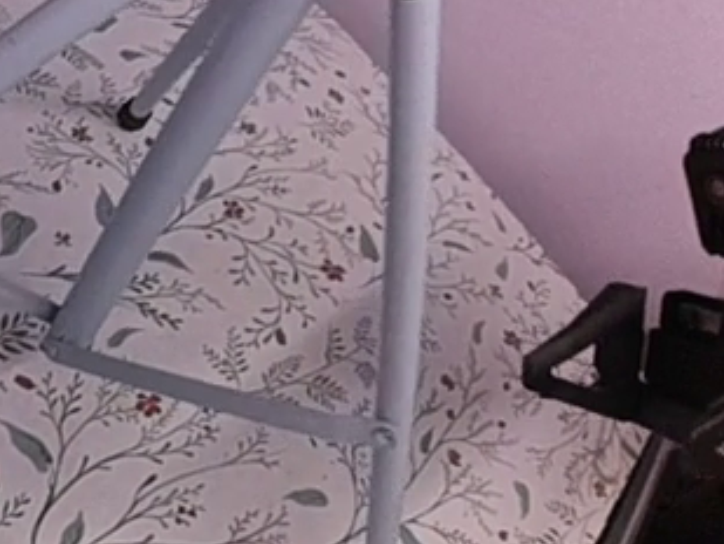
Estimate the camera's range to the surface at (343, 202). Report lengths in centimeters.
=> approximately 57.5 centimeters
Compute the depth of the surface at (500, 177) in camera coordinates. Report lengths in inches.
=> approximately 30.5 inches
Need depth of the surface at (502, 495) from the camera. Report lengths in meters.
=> approximately 0.485 meters
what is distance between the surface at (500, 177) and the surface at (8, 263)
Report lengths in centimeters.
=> approximately 51.9 centimeters
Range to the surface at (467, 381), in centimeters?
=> approximately 53.3 centimeters
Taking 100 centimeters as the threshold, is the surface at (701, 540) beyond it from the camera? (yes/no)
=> no
